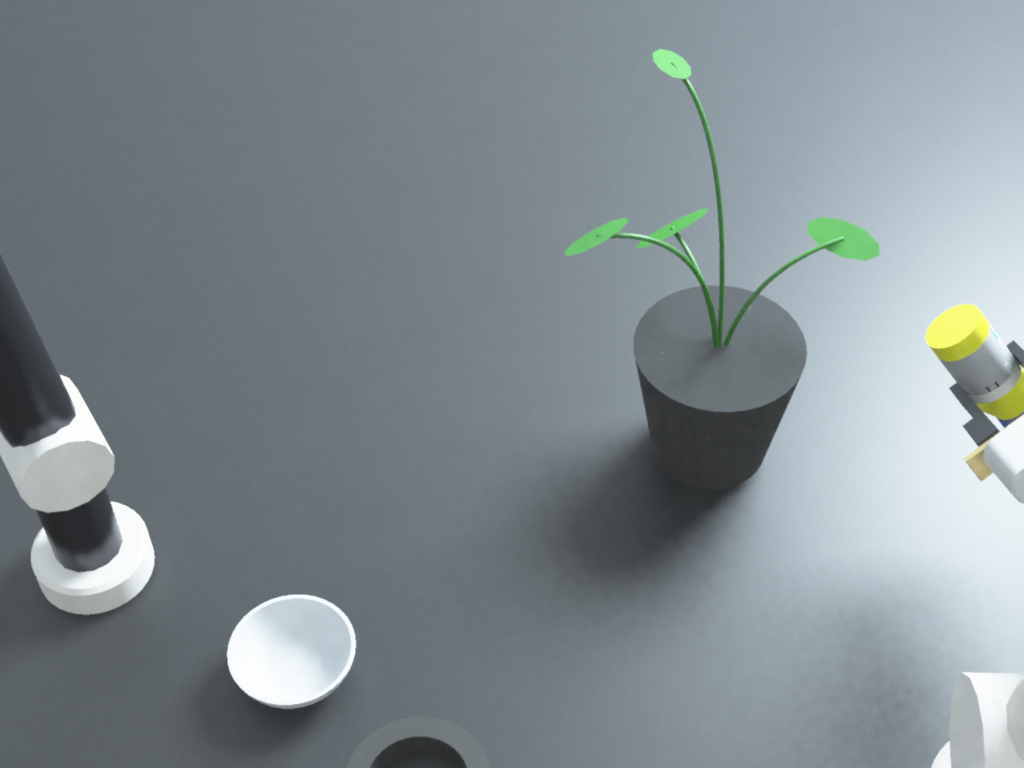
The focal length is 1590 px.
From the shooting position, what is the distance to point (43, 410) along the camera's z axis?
1.136 m

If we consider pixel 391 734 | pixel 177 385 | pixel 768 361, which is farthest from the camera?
pixel 177 385

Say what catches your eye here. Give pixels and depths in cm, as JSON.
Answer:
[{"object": "bowl", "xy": [291, 651], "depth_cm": 126.1}]

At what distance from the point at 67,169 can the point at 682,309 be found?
28.01 inches

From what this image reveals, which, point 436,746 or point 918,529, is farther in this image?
point 918,529

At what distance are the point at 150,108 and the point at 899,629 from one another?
3.198 feet

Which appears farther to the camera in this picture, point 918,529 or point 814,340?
point 814,340

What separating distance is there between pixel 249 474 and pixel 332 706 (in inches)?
9.74

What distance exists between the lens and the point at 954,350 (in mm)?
1195

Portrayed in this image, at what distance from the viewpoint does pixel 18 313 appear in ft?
3.534

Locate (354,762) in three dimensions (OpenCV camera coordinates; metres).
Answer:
(-0.116, 0.280, 1.173)

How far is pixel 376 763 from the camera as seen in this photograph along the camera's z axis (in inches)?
46.53

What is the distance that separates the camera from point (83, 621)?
1.289 metres

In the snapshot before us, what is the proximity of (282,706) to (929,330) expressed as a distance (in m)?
0.572

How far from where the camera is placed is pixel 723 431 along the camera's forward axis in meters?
1.281

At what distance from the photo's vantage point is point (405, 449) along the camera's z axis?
1.401 m

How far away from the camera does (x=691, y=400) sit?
4.146 feet

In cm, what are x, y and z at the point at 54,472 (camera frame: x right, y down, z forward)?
(-33.6, 6.5, 116.5)
